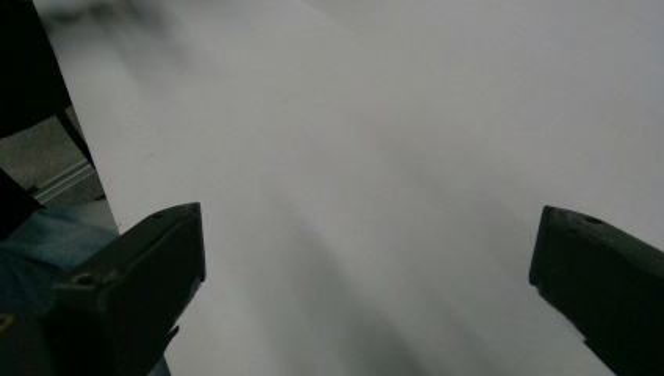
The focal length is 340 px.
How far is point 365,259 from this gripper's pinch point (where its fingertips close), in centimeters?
4.3

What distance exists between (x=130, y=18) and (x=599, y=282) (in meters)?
0.375

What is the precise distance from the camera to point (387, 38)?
8.66 inches

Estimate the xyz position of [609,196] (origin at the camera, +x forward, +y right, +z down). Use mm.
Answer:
(140, 116, 4)

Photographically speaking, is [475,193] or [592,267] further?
[475,193]

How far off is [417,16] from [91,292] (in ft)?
0.775

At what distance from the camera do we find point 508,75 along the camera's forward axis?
0.605 feet

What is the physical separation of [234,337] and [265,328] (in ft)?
0.045

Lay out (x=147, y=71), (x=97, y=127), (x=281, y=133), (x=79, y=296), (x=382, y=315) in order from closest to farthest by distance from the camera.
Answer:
(x=79, y=296) → (x=382, y=315) → (x=281, y=133) → (x=97, y=127) → (x=147, y=71)

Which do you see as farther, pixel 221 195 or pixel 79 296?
pixel 221 195

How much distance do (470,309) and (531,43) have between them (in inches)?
6.19

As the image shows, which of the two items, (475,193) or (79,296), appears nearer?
(79,296)

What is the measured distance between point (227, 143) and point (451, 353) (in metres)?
0.155

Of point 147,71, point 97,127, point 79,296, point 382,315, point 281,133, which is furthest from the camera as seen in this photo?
point 147,71

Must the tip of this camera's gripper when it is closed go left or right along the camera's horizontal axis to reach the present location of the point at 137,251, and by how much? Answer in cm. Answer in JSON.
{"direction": "left", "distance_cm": 4.6}

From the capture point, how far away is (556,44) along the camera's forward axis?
18.9cm

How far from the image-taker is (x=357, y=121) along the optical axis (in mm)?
189

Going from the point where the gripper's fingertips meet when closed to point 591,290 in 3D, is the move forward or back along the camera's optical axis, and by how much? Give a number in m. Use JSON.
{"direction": "back", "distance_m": 0.042}

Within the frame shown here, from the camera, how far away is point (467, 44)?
0.203m

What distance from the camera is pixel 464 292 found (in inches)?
5.22

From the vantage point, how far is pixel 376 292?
140 mm

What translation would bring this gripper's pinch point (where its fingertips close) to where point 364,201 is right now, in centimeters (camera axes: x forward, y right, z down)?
(5.0, 0.7, 0.0)

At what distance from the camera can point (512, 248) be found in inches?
5.41

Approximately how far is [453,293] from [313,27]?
0.199 metres

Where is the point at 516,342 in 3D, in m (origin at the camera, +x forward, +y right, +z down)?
(0.121, 0.066, 0.055)

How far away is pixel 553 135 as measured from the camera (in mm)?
160

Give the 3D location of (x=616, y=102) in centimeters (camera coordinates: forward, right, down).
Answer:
(16.3, 13.7, -4.1)
